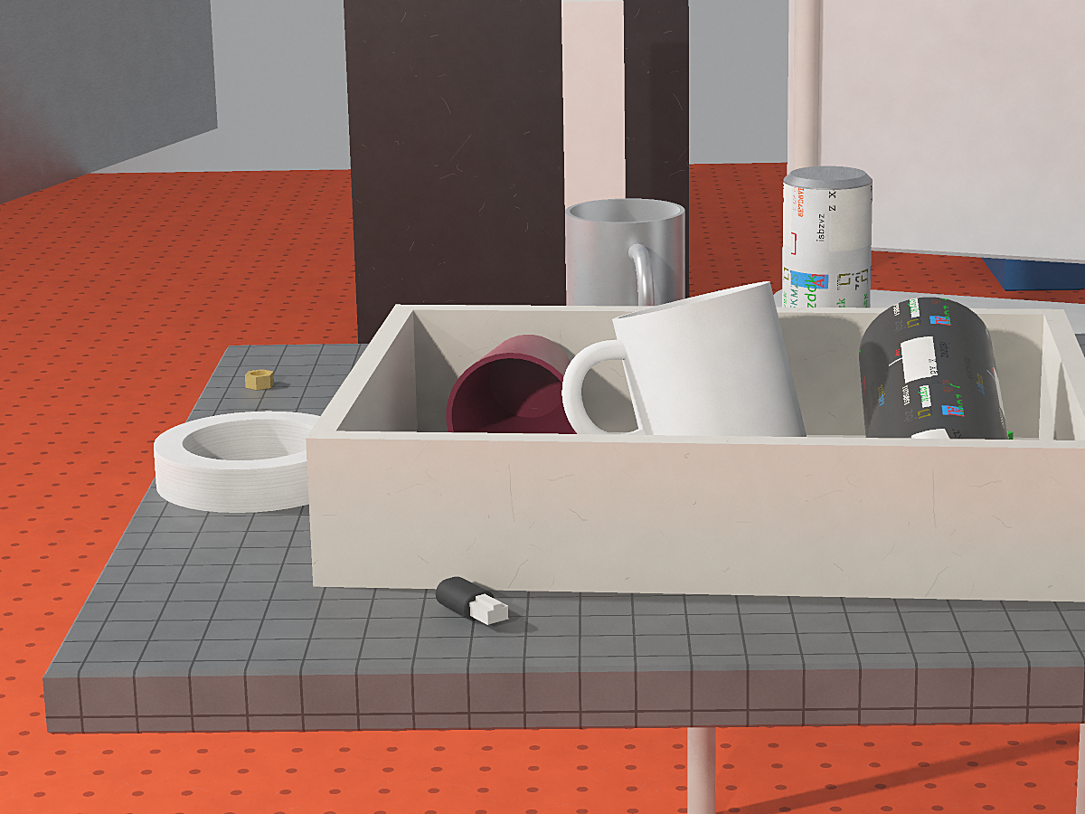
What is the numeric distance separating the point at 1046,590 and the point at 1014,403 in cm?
24.9

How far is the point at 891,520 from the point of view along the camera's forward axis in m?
1.101

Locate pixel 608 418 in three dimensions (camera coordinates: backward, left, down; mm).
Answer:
(-1361, -38, 7)

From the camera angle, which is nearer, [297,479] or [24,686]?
[297,479]

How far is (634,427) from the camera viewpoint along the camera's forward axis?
136.0 cm

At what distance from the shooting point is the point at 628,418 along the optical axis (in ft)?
4.459

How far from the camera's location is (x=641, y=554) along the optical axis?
3.669ft

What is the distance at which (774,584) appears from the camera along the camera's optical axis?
3.660ft

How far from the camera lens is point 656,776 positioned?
2464mm

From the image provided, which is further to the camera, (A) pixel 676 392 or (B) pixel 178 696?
(A) pixel 676 392

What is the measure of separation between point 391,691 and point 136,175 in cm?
481.6

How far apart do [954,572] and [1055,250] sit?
1.417 metres

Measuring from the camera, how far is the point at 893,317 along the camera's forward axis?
1217 millimetres

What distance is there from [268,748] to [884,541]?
1546mm

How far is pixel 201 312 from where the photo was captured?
4407 mm

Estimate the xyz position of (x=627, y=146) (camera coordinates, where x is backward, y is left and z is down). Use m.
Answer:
(-4.009, -0.145, -0.441)

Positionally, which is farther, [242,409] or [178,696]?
[242,409]
